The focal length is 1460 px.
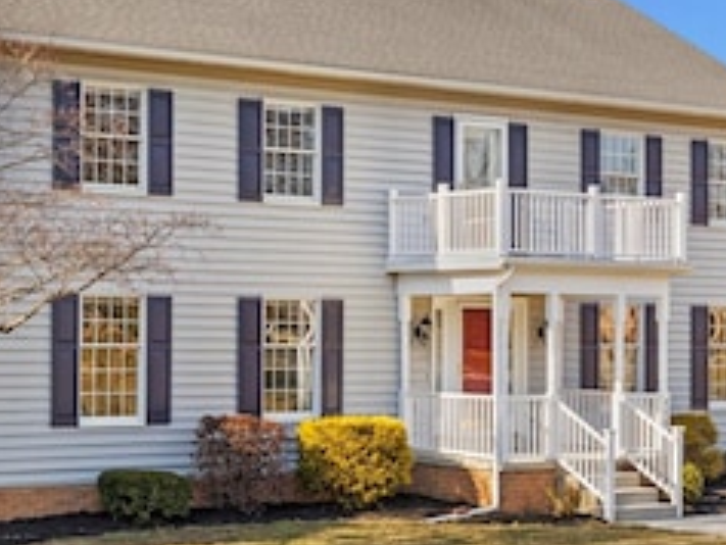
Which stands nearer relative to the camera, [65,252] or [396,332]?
[65,252]

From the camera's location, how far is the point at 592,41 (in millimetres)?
25612

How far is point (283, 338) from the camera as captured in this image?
20597 millimetres

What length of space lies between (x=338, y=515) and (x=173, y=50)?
6536mm

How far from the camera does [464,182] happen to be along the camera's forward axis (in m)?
22.3

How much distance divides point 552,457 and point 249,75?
6.76 meters

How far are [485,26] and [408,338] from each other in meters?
6.00

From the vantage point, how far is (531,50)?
24.0 meters

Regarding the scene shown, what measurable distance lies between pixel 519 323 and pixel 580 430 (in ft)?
8.39

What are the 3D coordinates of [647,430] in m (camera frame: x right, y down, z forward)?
(4.12, 2.29, 21.22)

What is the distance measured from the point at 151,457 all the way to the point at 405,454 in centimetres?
357

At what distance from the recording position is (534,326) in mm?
22971

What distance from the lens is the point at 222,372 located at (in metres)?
19.9

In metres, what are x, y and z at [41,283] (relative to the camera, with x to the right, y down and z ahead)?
(-3.75, 0.13, 16.94)

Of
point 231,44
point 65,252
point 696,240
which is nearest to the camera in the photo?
point 65,252

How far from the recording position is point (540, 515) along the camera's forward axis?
19842mm

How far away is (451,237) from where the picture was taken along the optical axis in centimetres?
2099

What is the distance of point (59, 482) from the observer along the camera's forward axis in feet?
60.8

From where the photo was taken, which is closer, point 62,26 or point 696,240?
point 62,26

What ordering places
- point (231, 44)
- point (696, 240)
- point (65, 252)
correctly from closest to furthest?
1. point (65, 252)
2. point (231, 44)
3. point (696, 240)

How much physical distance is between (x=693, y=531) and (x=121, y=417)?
7.63 meters

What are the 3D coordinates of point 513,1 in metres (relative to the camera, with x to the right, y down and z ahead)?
(2.67, -4.82, 26.42)

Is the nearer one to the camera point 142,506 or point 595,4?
point 142,506
